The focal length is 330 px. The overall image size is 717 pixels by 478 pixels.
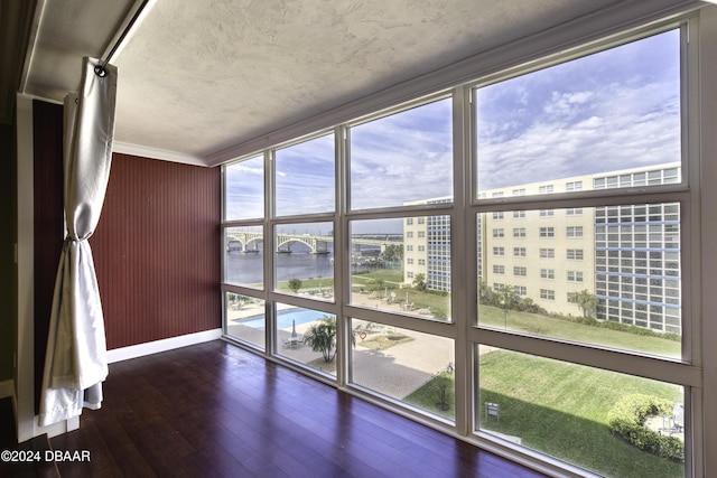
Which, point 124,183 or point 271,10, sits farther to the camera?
point 124,183

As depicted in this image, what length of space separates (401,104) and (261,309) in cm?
304

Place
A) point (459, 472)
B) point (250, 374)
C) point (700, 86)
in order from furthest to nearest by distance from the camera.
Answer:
point (250, 374) > point (459, 472) > point (700, 86)

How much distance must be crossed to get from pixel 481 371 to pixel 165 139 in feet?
13.6

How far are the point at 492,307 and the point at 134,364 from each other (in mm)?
4009

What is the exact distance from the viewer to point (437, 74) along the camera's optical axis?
2.44 m

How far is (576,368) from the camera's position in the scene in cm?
206

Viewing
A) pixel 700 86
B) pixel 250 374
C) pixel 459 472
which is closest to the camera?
pixel 700 86

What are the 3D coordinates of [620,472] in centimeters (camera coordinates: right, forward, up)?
(150, 190, -134)

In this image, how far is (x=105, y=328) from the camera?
3.90m

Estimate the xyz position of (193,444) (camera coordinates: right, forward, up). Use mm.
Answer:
(-1179, 2369, -1471)

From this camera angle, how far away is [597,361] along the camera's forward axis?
193cm

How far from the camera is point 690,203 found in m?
1.67

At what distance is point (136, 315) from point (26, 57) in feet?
10.0

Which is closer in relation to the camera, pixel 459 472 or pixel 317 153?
pixel 459 472

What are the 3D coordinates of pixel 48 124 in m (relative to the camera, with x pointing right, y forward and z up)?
(-2.40, 2.58, 0.89)

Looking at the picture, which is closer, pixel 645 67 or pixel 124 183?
pixel 645 67

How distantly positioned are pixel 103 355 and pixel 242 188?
2784 mm

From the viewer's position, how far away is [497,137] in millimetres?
2338

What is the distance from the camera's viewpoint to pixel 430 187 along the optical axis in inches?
106

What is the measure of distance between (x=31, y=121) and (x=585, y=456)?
14.6 ft

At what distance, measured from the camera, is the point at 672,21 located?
1722mm

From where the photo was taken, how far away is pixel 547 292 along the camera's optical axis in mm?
2148
